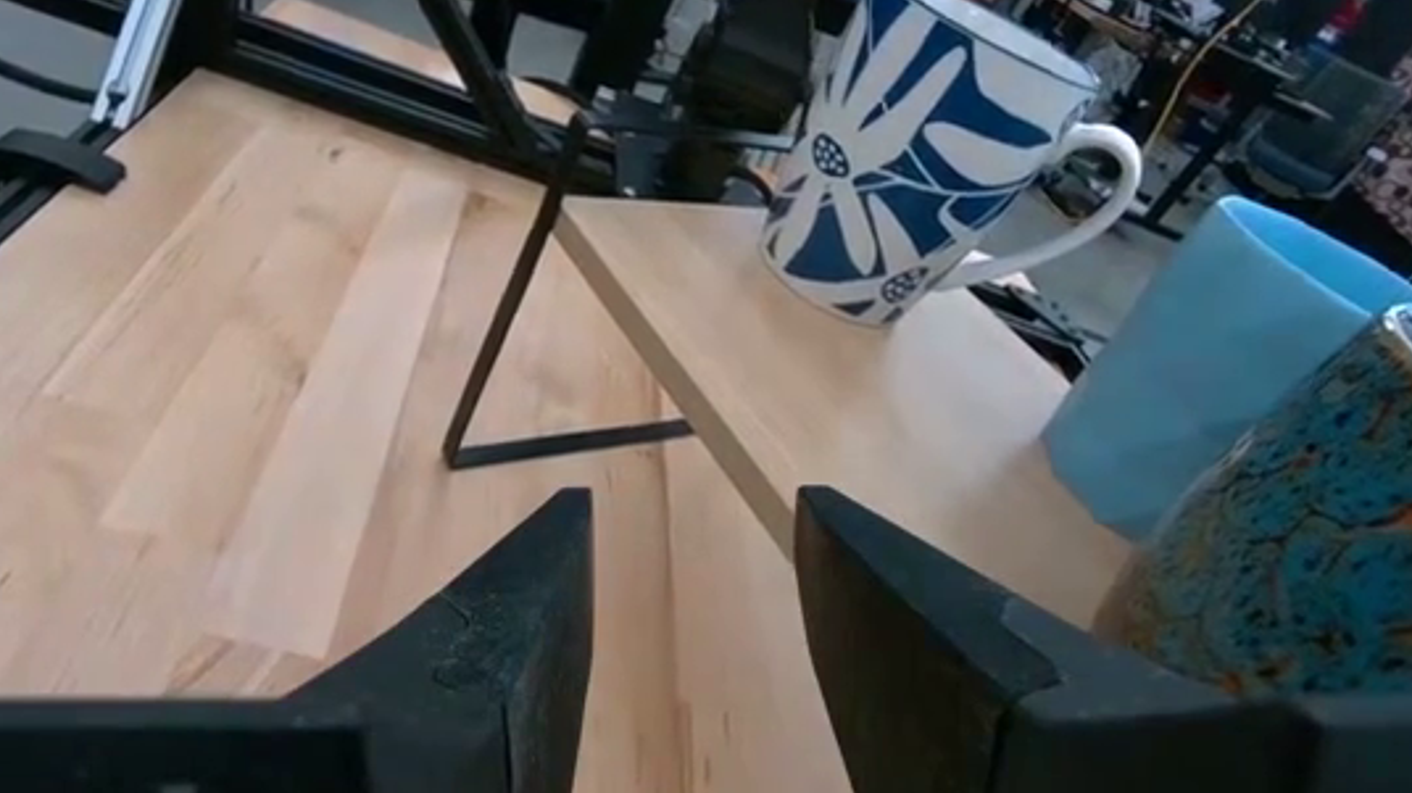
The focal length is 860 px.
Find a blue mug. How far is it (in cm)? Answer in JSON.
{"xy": [1265, 296], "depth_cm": 23.8}
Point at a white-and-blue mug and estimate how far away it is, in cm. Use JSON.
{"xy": [954, 98], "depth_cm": 27.3}
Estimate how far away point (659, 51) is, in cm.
93.8
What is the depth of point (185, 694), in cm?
27.7
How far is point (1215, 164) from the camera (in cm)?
408.3
